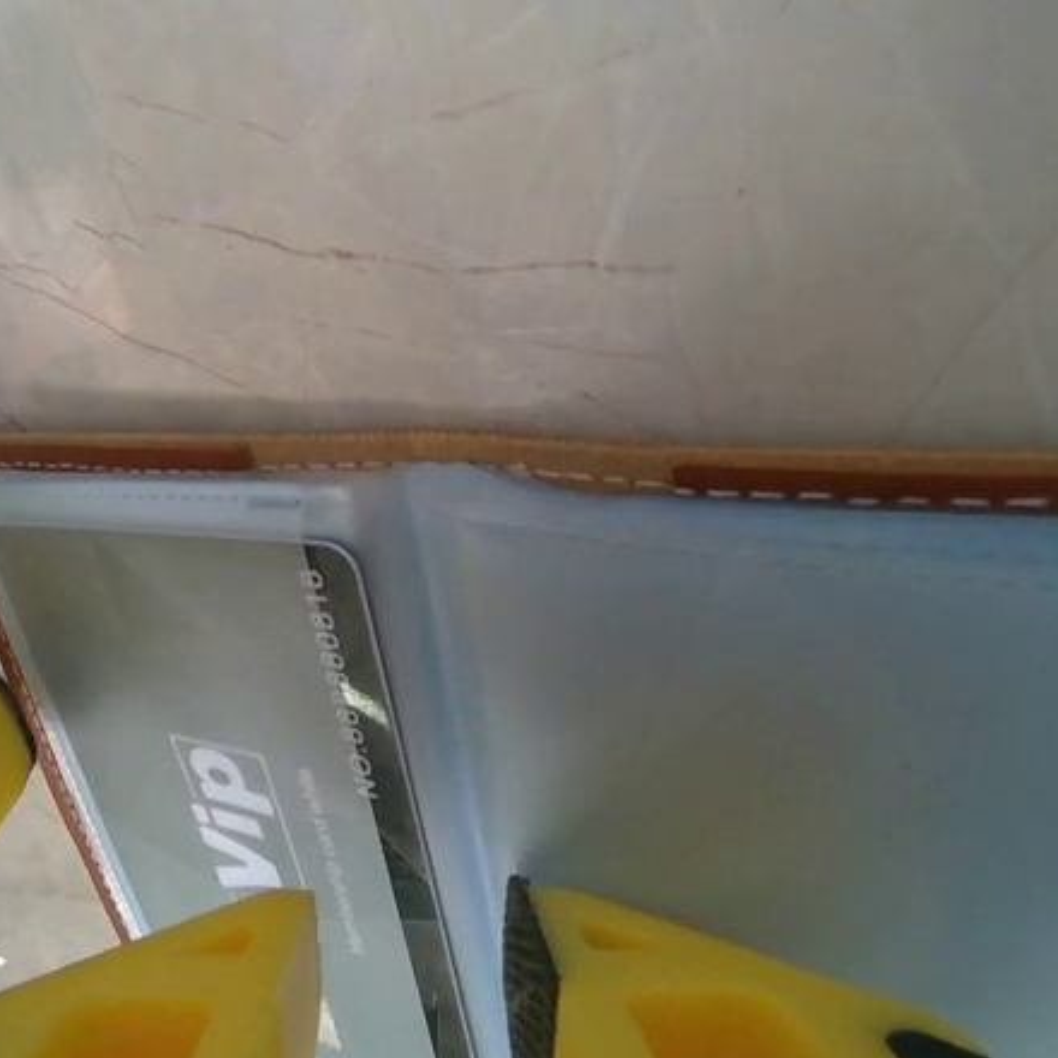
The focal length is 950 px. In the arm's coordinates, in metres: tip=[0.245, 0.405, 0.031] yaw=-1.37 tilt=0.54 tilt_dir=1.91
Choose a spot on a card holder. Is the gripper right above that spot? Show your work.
Card holder: at (862, 739)
Going straight down, the gripper lands at: (452, 882)
Gap right in the picture ≈ 0.033 m
Gap up in the picture ≈ 0.032 m
Picture right, in the arm's axes = (cos(yaw), sin(yaw)) = (cos(-1.37), sin(-1.37)) = (0.199, -0.980)
Picture up, in the arm's axes = (-sin(yaw), cos(yaw)) = (0.980, 0.199)
Move = gap right × picture right + gap up × picture up = 0.033 × (0.199, -0.980) + 0.032 × (0.980, 0.199) = (0.038, -0.026) m
Target = tip + move = (0.245, 0.405) + (0.038, -0.026) = (0.283, 0.379) m
Distance to move = √(0.038² + (-0.026)²) = 0.046 m
Lined up (within 0.02 m)? 0.046 ≥ 0.02, so no
